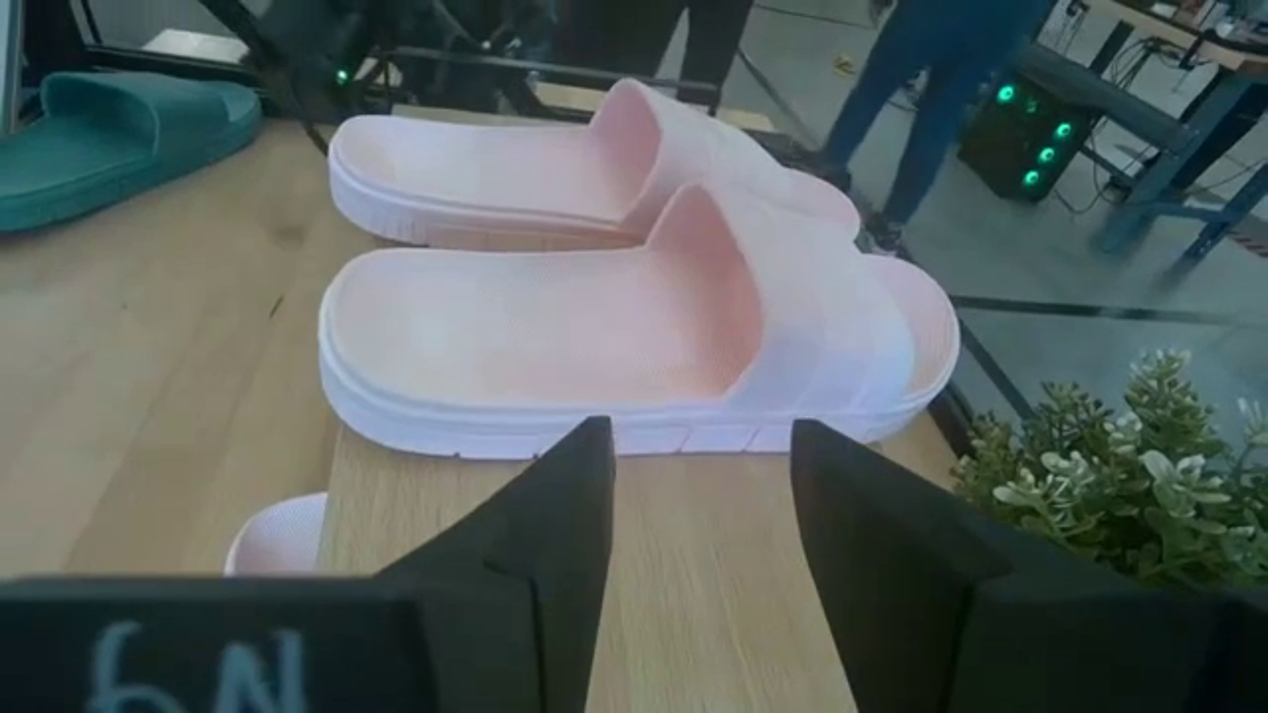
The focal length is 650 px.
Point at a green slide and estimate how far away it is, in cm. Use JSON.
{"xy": [133, 127], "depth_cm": 50.4}
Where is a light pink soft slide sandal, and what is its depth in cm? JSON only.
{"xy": [716, 333], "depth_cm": 22.4}
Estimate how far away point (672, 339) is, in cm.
22.7
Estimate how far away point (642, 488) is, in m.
0.216
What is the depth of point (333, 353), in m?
0.188
